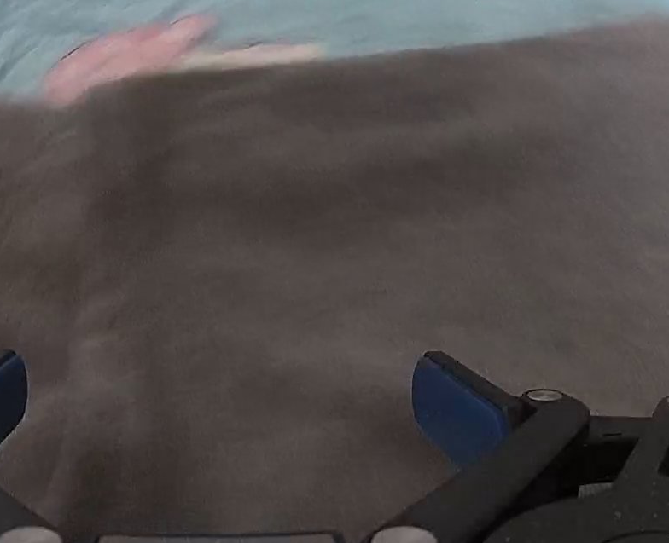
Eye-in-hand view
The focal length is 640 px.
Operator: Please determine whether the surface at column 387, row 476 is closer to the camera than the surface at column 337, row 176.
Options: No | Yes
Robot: Yes
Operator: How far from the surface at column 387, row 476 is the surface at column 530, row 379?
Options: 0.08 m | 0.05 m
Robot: 0.05 m
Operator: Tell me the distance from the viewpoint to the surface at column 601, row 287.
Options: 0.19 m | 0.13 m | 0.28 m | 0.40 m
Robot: 0.19 m
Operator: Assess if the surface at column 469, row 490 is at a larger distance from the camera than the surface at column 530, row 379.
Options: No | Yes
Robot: No
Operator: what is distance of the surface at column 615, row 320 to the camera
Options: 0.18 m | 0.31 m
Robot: 0.18 m
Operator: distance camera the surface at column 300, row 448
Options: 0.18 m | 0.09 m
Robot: 0.18 m
